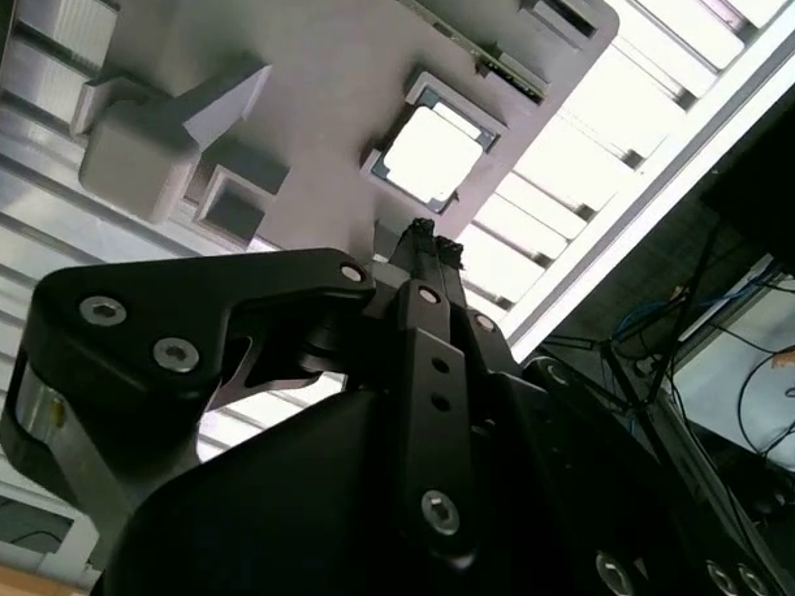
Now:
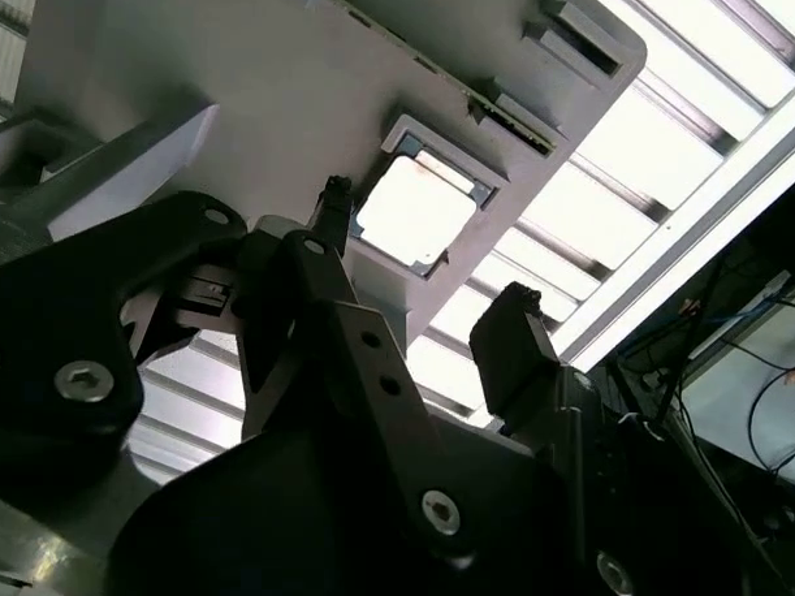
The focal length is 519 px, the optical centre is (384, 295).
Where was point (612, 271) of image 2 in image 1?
[596, 212]
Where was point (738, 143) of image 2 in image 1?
[696, 100]
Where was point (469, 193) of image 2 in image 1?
[476, 138]
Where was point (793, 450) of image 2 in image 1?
[781, 433]
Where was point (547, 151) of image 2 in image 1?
[540, 100]
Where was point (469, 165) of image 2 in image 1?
[476, 115]
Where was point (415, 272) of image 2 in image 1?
[431, 209]
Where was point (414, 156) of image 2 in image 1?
[432, 107]
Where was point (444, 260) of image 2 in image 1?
[455, 198]
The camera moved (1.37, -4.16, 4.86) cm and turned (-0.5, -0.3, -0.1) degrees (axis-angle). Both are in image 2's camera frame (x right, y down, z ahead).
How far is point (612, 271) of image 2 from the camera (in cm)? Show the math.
Same point in image 1: (596, 212)
Lens distortion: small
Corrected for the turn = (596, 212) rotated by (0.5, 0.3, 0.1) degrees = (600, 208)
Parallax in y = 208 - 271 = -63 px
Pixels from centre = 208 - 295 = -87 px
Depth = (focal length * move down - pixels from centre * move ahead) / parallax = (519 * (-4.16) - (-87) * 4.86) / (-63) = (-2159.04 - (-422.82)) / (-63) = -1736.22 / (-63) = 27.6 cm
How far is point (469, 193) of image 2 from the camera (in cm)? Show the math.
Same point in image 1: (476, 138)
Lens distortion: small
Corrected for the turn = (476, 138) rotated by (0.5, 0.3, 0.1) degrees = (479, 133)
Parallax in y = 133 - 193 = -60 px
Pixels from centre = 133 - 295 = -162 px
Depth = (focal length * move down - pixels from centre * move ahead) / parallax = (519 * (-4.16) - (-162) * 4.86) / (-60) = (-2159.04 - (-787.32)) / (-60) = -1371.72 / (-60) = 22.9 cm
